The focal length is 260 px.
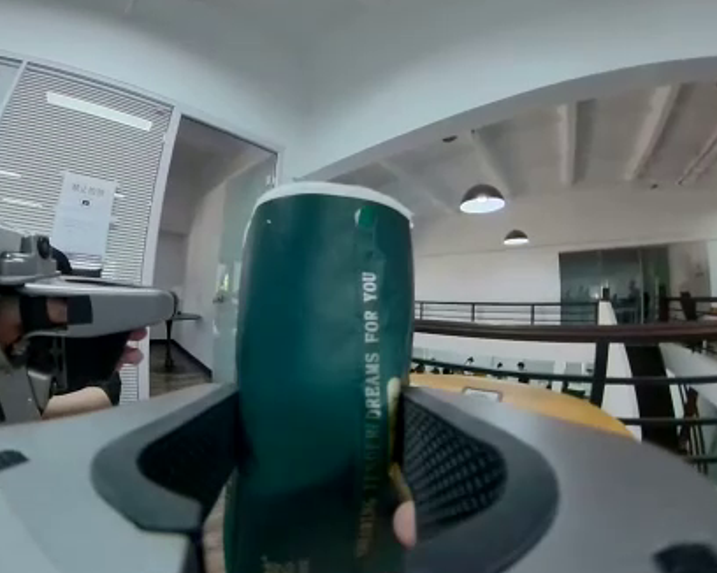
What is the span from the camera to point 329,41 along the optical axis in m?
1.781

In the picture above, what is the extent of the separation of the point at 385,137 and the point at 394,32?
900mm

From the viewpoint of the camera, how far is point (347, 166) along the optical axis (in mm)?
1724

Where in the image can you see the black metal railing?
[549, 329]

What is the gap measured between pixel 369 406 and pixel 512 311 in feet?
19.915

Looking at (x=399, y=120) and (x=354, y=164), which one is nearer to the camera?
(x=399, y=120)

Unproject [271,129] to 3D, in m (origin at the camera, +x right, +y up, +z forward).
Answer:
(-0.647, 1.212, 1.749)

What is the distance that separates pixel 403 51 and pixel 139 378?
8.410 ft

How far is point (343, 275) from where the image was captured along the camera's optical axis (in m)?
0.086

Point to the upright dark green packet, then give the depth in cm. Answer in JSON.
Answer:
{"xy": [317, 375], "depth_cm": 8.1}

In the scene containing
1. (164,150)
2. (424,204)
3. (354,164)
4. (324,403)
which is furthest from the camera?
(424,204)

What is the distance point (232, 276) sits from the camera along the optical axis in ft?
6.847

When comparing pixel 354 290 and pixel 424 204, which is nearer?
pixel 354 290

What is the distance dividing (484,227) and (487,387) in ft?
17.395

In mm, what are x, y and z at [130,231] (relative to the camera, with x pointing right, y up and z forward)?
(-1217, 275, 1092)

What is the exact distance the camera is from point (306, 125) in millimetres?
1933

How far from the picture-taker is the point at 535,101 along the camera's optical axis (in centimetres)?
95.4

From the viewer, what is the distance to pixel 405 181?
4.533m

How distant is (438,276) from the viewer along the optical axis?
6186 mm
